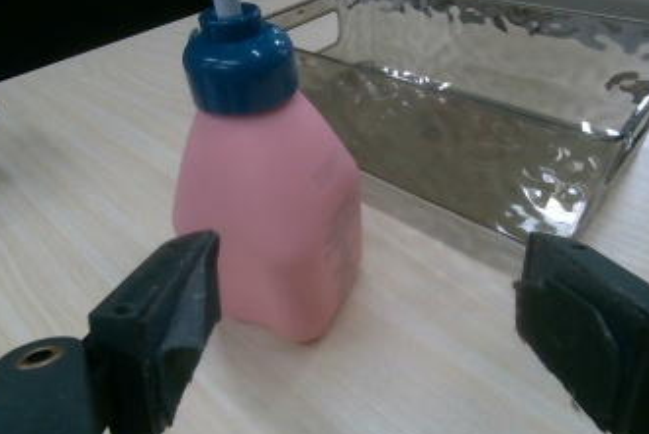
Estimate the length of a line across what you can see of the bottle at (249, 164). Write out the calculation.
Physical size ≈ 7.1 cm
Opposite edges: (182, 160), (358, 171)
Size in the image = √((358 − 182)² + (171 − 160)²) = 176 px
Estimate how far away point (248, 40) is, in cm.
13.5
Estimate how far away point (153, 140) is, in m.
0.358
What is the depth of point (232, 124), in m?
0.144
